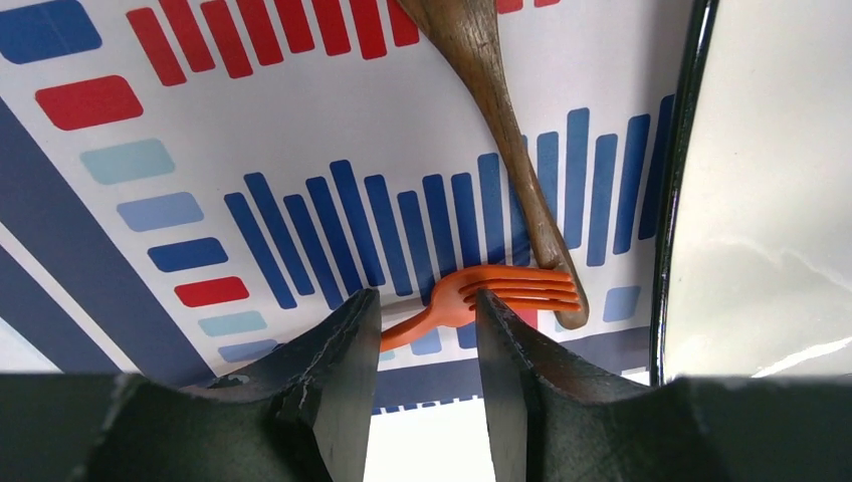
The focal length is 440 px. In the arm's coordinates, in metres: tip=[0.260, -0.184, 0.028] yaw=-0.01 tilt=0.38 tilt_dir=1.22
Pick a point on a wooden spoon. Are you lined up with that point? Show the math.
Wooden spoon: pixel (502, 122)
Where the gripper would land: (426, 295)
Error right in the image ≈ 0.018 m
Error up in the image ≈ 0.062 m
Image right, in the arm's axes = (cos(yaw), sin(yaw)) = (cos(-0.01), sin(-0.01)) = (1.000, -0.010)
Image up, in the arm's axes = (-sin(yaw), cos(yaw)) = (0.010, 1.000)
Move = error right × image right + error up × image up = 0.018 × (1.000, -0.010) + 0.062 × (0.010, 1.000) = (0.019, 0.062) m
Target = tip + move = (0.260, -0.184) + (0.019, 0.062) = (0.279, -0.122) m
Distance to move = √(0.019² + 0.062²) = 0.065 m
Lined up (within 0.02 m)? 0.065 ≥ 0.02, so no
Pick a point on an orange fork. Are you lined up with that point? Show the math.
Orange fork: pixel (502, 286)
Where the gripper would land: (426, 295)
Error right in the image ≈ 0.025 m
Error up in the image ≈ 0.006 m
Image right, in the arm's axes = (cos(yaw), sin(yaw)) = (cos(-0.01), sin(-0.01)) = (1.000, -0.010)
Image up, in the arm's axes = (-sin(yaw), cos(yaw)) = (0.010, 1.000)
Move = error right × image right + error up × image up = 0.025 × (1.000, -0.010) + 0.006 × (0.010, 1.000) = (0.025, 0.006) m
Target = tip + move = (0.260, -0.184) + (0.025, 0.006) = (0.285, -0.178) m
Distance to move = √(0.025² + 0.006²) = 0.026 m
Lined up (within 0.02 m)? 0.026 ≥ 0.02, so no
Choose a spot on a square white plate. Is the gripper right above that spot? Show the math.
Square white plate: pixel (763, 201)
Where the gripper would land: (426, 295)
Error right in the image ≈ 0.094 m
Error up in the image ≈ 0.041 m
Image right, in the arm's axes = (cos(yaw), sin(yaw)) = (cos(-0.01), sin(-0.01)) = (1.000, -0.010)
Image up, in the arm's axes = (-sin(yaw), cos(yaw)) = (0.010, 1.000)
Move = error right × image right + error up × image up = 0.094 × (1.000, -0.010) + 0.041 × (0.010, 1.000) = (0.094, 0.040) m
Target = tip + move = (0.260, -0.184) + (0.094, 0.040) = (0.354, -0.144) m
Distance to move = √(0.094² + 0.040²) = 0.102 m
Lined up (within 0.02 m)? 0.102 ≥ 0.02, so no
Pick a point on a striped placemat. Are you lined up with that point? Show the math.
Striped placemat: pixel (301, 131)
Where the gripper would land: (426, 295)
Error right in the image ≈ -0.034 m
Error up in the image ≈ 0.060 m
Image right, in the arm's axes = (cos(yaw), sin(yaw)) = (cos(-0.01), sin(-0.01)) = (1.000, -0.010)
Image up, in the arm's axes = (-sin(yaw), cos(yaw)) = (0.010, 1.000)
Move = error right × image right + error up × image up = -0.034 × (1.000, -0.010) + 0.060 × (0.010, 1.000) = (-0.033, 0.060) m
Target = tip + move = (0.260, -0.184) + (-0.033, 0.060) = (0.227, -0.124) m
Distance to move = √((-0.033)² + 0.060²) = 0.068 m
Lined up (within 0.02 m)? 0.068 ≥ 0.02, so no
